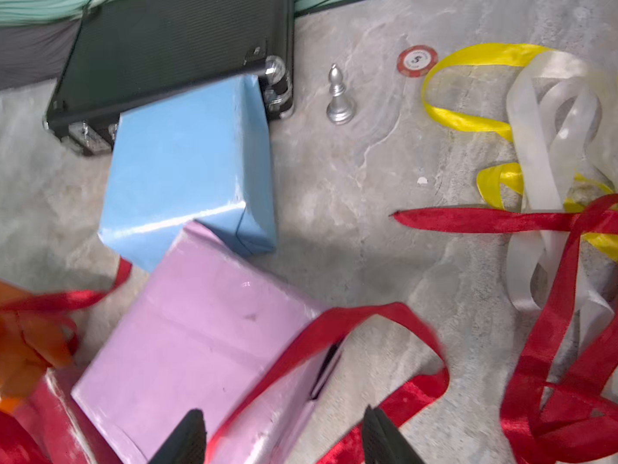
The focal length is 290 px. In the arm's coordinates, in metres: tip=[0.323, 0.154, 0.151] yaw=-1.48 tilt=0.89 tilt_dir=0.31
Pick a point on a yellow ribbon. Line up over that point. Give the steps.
Yellow ribbon: pixel (494, 55)
Spot straight below the gripper: (328, 406)
Gap right in the picture ≈ 0.184 m
Gap up in the picture ≈ 0.298 m
Picture right, in the arm's axes = (cos(yaw), sin(yaw)) = (cos(-1.48), sin(-1.48)) = (0.091, -0.996)
Picture up, in the arm's axes = (-sin(yaw), cos(yaw)) = (0.996, 0.091)
Move = gap right · picture right + gap up · picture up = 0.184 · (0.091, -0.996) + 0.298 · (0.996, 0.091) = (0.314, -0.156) m
Goal = tip + move = (0.323, 0.154) + (0.314, -0.156) = (0.637, -0.002) m
Length of the move = √(0.314² + (-0.156)²) = 0.351 m
Lined up already (within 0.02 m)? 0.351 ≥ 0.02, so no
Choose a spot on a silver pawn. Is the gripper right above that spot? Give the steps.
Silver pawn: pixel (340, 107)
Spot straight below the gripper: (328, 406)
Gap right in the picture ≈ 0.031 m
Gap up in the picture ≈ 0.265 m
Picture right, in the arm's axes = (cos(yaw), sin(yaw)) = (cos(-1.48), sin(-1.48)) = (0.091, -0.996)
Picture up, in the arm's axes = (-sin(yaw), cos(yaw)) = (0.996, 0.091)
Move = gap right · picture right + gap up · picture up = 0.031 · (0.091, -0.996) + 0.265 · (0.996, 0.091) = (0.267, -0.007) m
Goal = tip + move = (0.323, 0.154) + (0.267, -0.007) = (0.590, 0.147) m
Length of the move = √(0.267² + (-0.007)²) = 0.267 m
Lined up (within 0.02 m)? 0.267 ≥ 0.02, so no
